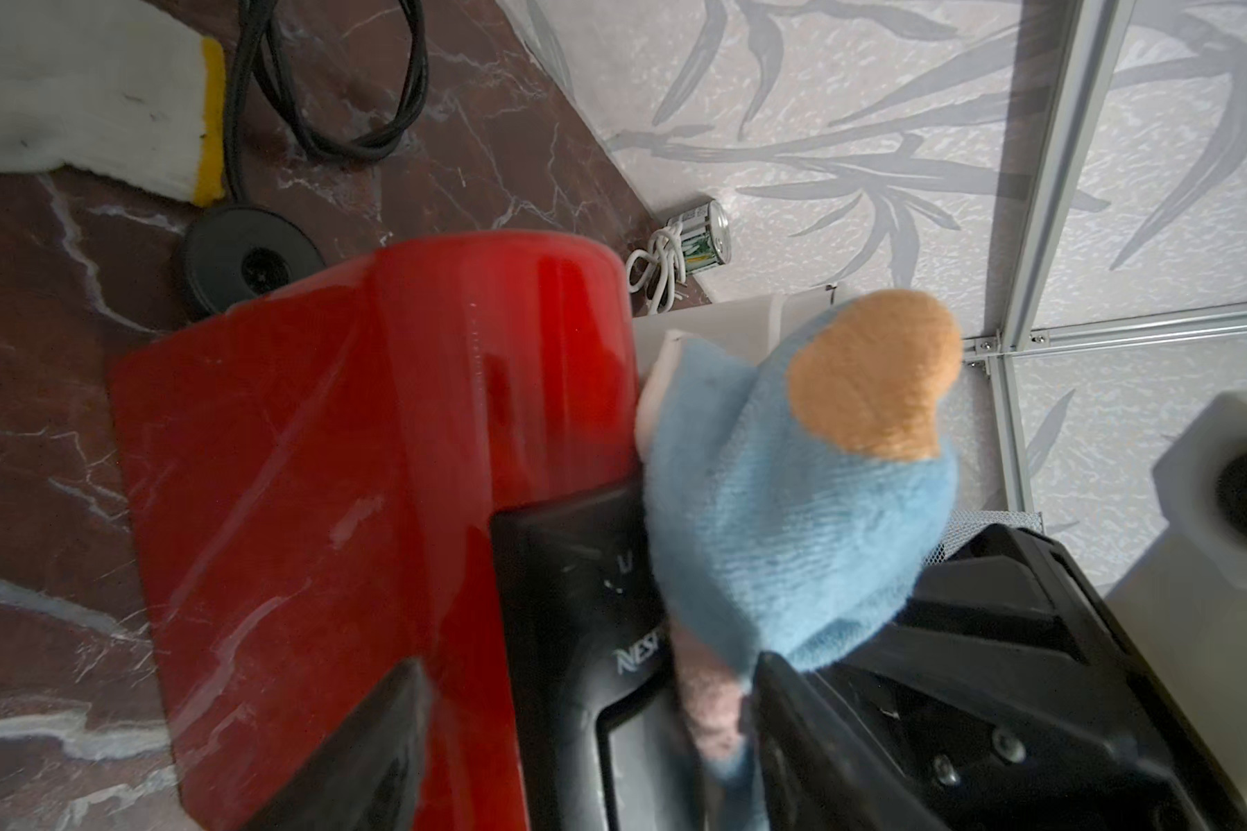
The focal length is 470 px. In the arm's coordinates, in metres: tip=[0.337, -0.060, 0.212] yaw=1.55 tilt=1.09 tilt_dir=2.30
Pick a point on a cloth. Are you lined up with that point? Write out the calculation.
Cloth: at (87, 84)
Where the gripper would land if lowered vertically: (590, 678)
Gap right in the picture ~ -0.070 m
Gap up in the picture ~ 0.181 m
Picture right, in the arm's axes = (cos(yaw), sin(yaw)) = (cos(1.55), sin(1.55)) = (0.021, 1.000)
Picture up, in the arm's axes = (-sin(yaw), cos(yaw)) = (-1.000, 0.021)
Move = gap right * picture right + gap up * picture up = -0.070 * (0.021, 1.000) + 0.181 * (-1.000, 0.021) = (-0.182, -0.066) m
Target = tip + move = (0.337, -0.060) + (-0.182, -0.066) = (0.155, -0.126) m
Distance to move = sqrt((-0.182)**2 + (-0.066)**2) = 0.194 m
Lined up (within 0.02 m)? 0.194 >= 0.02, so no
